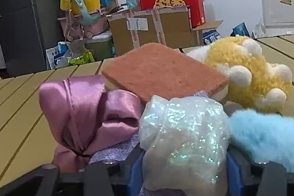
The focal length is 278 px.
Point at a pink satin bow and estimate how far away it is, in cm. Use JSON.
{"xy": [81, 112], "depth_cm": 17.1}
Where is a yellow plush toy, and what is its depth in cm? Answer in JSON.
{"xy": [251, 72], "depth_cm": 25.0}
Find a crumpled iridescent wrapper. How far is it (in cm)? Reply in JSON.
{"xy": [184, 142], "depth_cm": 12.7}
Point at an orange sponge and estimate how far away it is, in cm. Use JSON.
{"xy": [162, 72], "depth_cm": 24.1}
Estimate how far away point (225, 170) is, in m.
0.13
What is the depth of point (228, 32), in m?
2.10
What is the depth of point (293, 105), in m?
0.31
